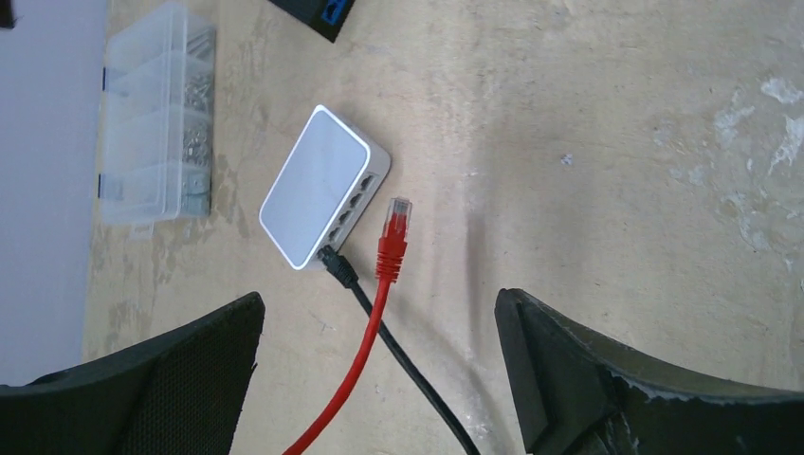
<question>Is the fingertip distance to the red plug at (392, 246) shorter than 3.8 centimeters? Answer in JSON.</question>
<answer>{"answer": false}</answer>
